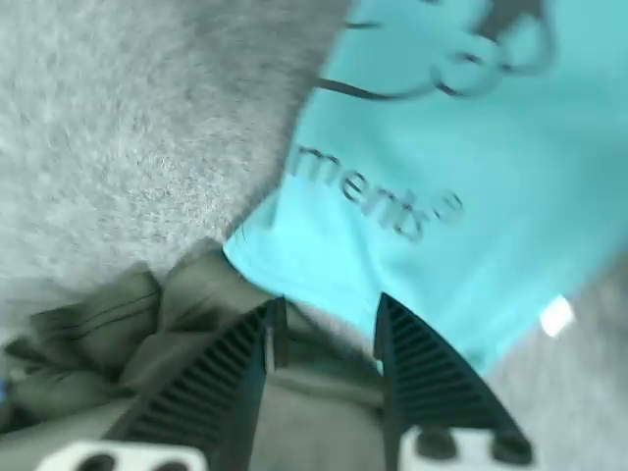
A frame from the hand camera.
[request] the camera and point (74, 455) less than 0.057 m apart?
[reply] No
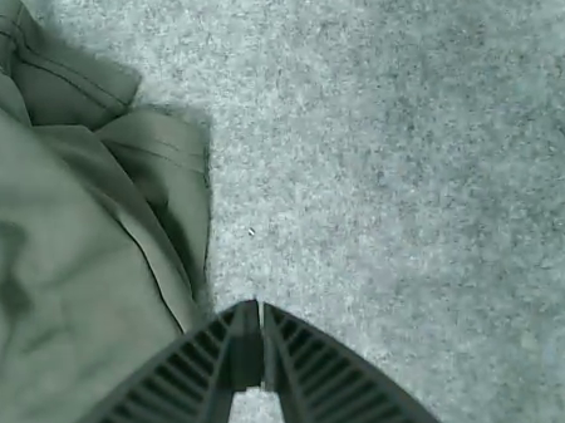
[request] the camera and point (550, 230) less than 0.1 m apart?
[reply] No
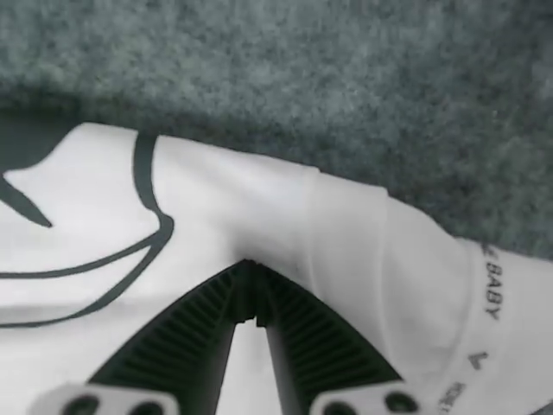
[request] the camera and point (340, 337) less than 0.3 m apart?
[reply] Yes
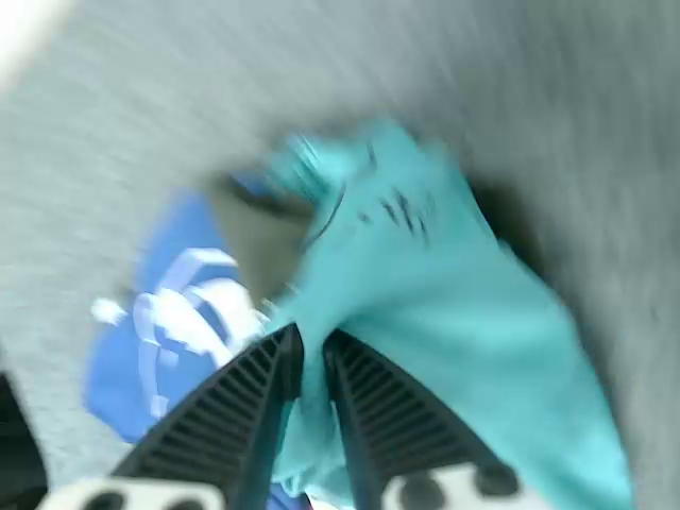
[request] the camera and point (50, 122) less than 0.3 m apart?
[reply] No
